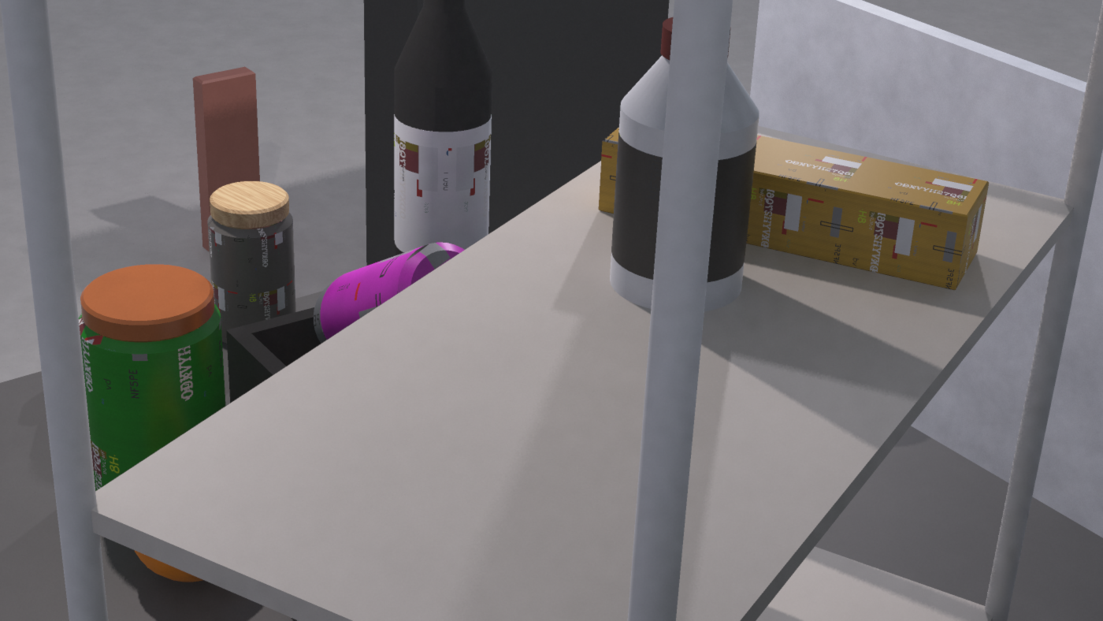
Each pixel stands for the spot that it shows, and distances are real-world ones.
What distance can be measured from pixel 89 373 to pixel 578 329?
0.423 metres

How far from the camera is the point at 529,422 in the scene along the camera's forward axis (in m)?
0.702

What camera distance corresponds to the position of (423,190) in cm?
134.8

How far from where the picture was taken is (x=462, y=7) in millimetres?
1308

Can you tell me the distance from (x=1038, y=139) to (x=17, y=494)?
0.824m

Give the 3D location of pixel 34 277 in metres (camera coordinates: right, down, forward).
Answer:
(-0.176, -0.011, 0.589)

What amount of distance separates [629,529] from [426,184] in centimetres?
74.0

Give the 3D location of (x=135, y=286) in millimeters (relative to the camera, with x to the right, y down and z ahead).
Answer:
(-261, -15, 1085)

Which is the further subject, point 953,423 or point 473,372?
point 953,423

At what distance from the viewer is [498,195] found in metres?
2.902

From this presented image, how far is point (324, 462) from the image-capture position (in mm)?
669

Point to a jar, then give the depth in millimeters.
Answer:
(148, 362), 1053 millimeters

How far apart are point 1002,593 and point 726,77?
0.431 m

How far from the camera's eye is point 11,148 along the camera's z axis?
3.729 m

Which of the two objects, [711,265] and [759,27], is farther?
[759,27]

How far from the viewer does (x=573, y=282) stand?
0.815 metres

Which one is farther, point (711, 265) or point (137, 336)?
point (137, 336)

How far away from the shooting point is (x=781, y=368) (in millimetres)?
750
